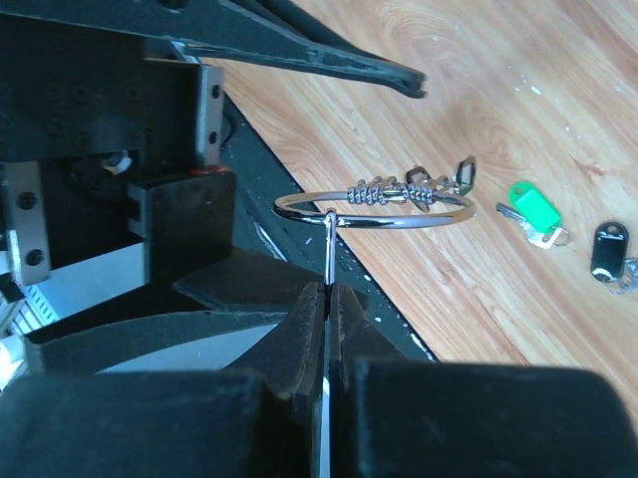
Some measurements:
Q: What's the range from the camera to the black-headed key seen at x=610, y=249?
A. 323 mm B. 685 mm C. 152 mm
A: A.
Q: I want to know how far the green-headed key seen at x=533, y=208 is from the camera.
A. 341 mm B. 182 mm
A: A.
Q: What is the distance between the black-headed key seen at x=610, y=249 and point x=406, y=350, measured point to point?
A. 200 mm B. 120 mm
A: A.
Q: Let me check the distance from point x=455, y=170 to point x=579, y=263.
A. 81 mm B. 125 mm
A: B.
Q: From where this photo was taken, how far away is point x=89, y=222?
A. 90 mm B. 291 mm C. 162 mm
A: C.
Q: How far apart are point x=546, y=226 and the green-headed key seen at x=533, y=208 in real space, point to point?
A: 18 mm
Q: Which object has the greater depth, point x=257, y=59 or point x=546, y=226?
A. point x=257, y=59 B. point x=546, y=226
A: B.
